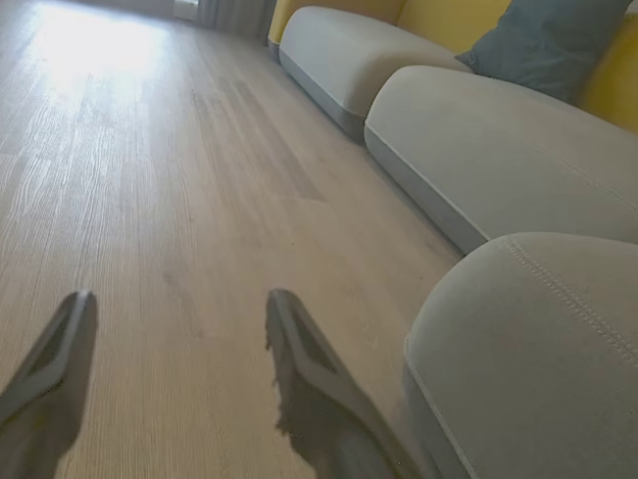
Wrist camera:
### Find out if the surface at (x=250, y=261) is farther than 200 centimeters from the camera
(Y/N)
N.

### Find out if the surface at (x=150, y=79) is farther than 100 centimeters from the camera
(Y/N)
Y.

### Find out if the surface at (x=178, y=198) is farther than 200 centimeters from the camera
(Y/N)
N.

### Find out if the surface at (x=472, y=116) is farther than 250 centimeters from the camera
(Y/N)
N.

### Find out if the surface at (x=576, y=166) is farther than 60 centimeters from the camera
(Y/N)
Y.

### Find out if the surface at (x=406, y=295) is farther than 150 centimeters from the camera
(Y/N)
N.

